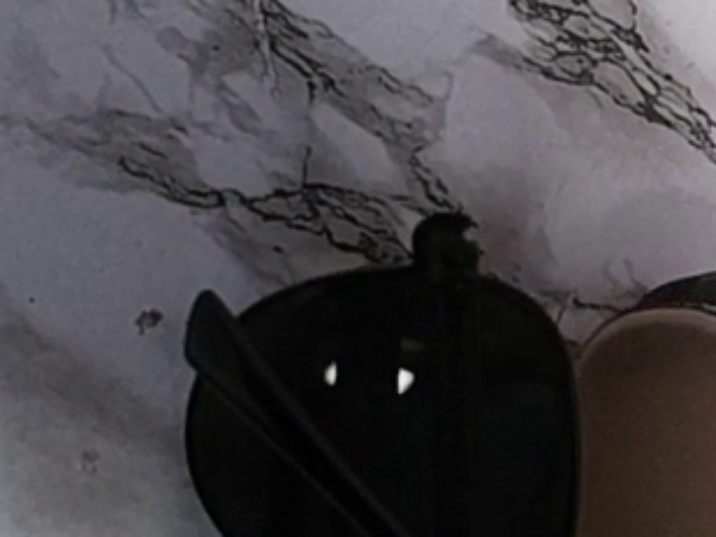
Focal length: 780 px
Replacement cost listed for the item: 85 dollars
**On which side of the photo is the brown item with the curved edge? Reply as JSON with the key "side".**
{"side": "right"}

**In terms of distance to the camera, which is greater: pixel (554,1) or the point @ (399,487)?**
Pixel (554,1).

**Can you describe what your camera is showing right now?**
A glossy black, rounded object with a small knob-like bump at the top and a dark strip crossing its left side fills the lower middle of the view. To its right is part of a brown object with a curved edge. Both are against a pale grey, marble-patterned surface with dark veins.

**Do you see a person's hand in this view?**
No, there is no hand in view.

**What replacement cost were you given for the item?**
85 dollars

